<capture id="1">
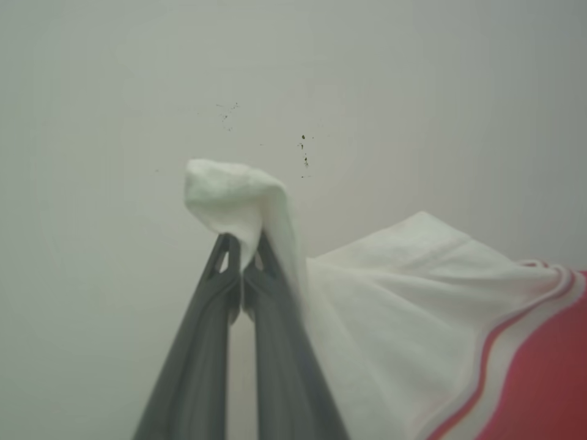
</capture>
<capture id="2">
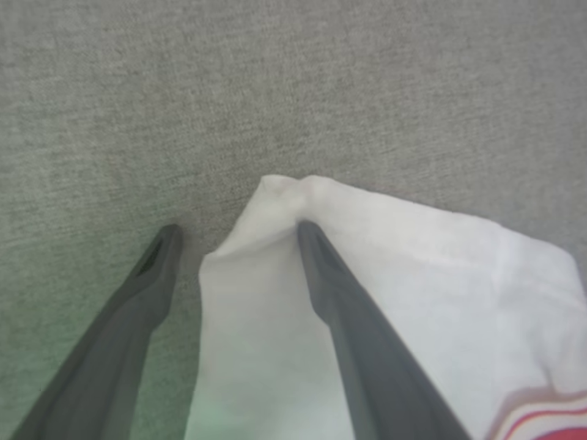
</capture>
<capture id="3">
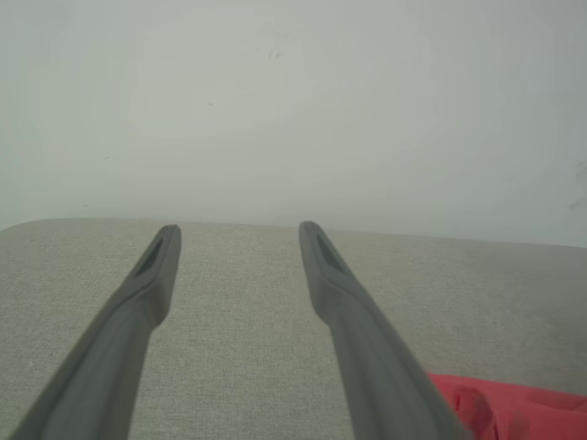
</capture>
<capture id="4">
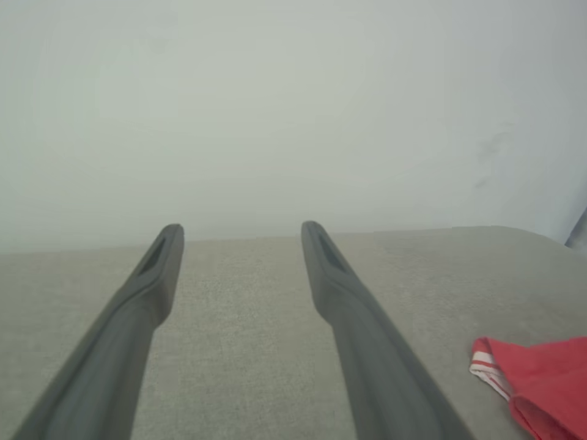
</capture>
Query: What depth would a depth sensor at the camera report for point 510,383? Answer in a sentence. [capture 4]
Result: The distance between the camera and point 510,383 comes out to 259 mm.
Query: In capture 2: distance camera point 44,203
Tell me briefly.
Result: Along the camera's viewing axis, point 44,203 is 73 mm out.
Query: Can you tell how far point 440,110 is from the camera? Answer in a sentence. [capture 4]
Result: The estimated depth of point 440,110 from the camera is 656 mm.
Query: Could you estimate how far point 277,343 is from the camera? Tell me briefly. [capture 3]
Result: The camera depth at point 277,343 is 282 mm.
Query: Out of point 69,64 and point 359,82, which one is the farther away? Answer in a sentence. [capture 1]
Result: Of point 69,64 and point 359,82, the one with the larger depth is point 359,82.
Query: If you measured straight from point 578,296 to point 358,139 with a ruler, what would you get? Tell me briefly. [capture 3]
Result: Going straight from point 578,296 to point 358,139 covers 406 mm.
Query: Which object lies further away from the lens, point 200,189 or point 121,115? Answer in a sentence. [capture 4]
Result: Of point 200,189 and point 121,115, the one with the larger depth is point 200,189.
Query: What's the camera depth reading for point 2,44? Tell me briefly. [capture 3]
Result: Looking through the camera, point 2,44 is about 440 mm away.
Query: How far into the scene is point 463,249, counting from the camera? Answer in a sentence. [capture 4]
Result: The estimated depth of point 463,249 from the camera is 488 mm.
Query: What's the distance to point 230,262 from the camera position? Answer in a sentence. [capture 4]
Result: Relative to the camera, point 230,262 sits at a depth of 370 mm.
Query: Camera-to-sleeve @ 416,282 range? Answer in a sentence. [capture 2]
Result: The distance between the lens and the sleeve @ 416,282 is 110 mm.
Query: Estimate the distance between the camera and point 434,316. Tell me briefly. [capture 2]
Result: Measured from the camera, point 434,316 is 111 mm away.
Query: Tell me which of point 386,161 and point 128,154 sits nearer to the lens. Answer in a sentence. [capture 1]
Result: Measured from the camera, the closer of point 386,161 and point 128,154 is point 128,154.
